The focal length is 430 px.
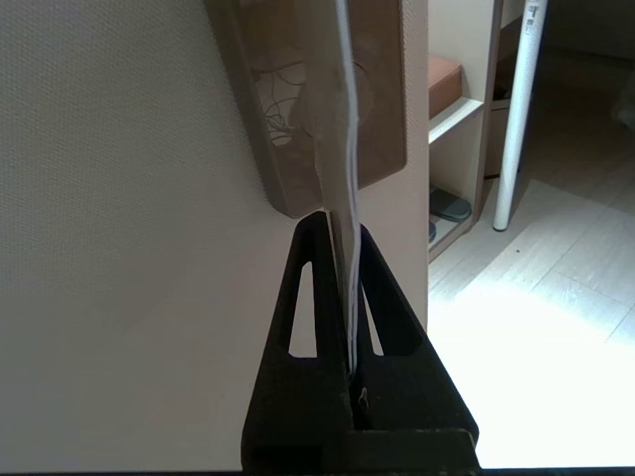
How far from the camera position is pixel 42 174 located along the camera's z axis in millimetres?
168

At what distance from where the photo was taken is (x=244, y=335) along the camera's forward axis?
28.6 centimetres

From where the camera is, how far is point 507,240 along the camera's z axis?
1.300 m

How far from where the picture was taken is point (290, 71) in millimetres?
183

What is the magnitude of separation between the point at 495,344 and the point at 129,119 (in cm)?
108.7

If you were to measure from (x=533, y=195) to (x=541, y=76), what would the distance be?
29.27 inches

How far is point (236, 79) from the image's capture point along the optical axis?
7.33 inches

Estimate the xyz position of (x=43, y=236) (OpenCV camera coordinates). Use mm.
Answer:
(-121, -1, 181)

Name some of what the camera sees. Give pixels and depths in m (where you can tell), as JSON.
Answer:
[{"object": "backplate", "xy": [380, 99], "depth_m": 0.209}, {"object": "sign", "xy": [340, 131]}]

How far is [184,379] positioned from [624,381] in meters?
1.056

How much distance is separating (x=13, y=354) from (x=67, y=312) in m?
0.034

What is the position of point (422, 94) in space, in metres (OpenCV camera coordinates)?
(0.059, -0.081, 0.249)

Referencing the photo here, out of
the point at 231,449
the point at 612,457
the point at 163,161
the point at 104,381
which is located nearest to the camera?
the point at 163,161

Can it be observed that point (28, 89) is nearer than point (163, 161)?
Yes

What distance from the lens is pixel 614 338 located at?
1046 millimetres

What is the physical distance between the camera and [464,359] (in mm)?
1066

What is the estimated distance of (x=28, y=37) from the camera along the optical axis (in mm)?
143

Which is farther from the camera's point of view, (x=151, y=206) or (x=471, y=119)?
(x=471, y=119)
